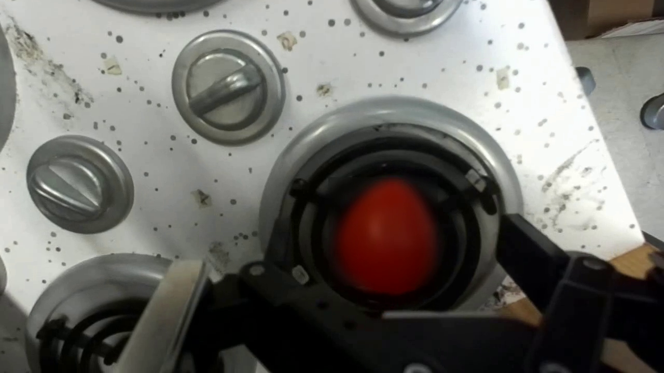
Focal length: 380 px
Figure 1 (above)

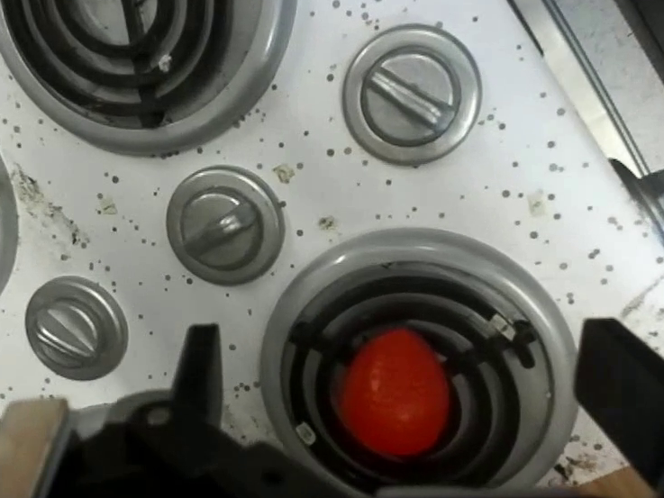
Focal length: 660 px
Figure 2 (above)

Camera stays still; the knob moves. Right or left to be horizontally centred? right
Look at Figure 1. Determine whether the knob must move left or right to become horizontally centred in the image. right
